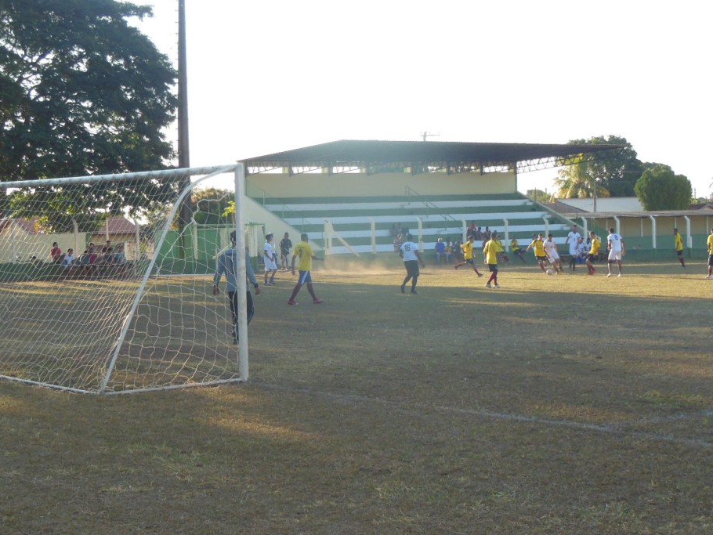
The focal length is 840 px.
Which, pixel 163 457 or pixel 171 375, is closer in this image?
pixel 163 457

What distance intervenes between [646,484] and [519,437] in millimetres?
1290

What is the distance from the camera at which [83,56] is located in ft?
90.7

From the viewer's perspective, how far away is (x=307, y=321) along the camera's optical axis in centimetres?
1475

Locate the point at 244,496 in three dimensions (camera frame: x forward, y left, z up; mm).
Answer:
(4983, 663, -1357)

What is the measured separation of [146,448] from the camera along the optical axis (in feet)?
20.0

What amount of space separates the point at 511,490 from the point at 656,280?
21371 millimetres

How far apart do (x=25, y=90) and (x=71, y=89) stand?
1467 millimetres

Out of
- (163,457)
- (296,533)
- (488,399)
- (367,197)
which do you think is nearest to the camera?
(296,533)

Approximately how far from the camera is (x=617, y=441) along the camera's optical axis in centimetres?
604

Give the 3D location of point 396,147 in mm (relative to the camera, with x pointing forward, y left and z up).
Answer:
(46279, -2182, 6618)

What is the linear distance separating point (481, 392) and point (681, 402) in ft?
5.70

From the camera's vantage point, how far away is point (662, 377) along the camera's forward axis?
8.45m

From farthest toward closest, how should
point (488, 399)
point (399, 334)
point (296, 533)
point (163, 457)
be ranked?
point (399, 334) → point (488, 399) → point (163, 457) → point (296, 533)

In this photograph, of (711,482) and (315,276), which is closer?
(711,482)

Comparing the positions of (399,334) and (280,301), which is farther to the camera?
(280,301)

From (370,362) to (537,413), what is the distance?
3.24 metres

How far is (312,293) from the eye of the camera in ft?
58.5

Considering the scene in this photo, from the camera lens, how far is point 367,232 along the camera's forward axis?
145ft

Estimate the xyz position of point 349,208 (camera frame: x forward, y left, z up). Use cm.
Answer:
(4762, 38, 334)

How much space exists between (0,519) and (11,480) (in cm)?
79

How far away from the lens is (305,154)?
150 ft

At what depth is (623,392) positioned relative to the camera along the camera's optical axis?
25.4ft
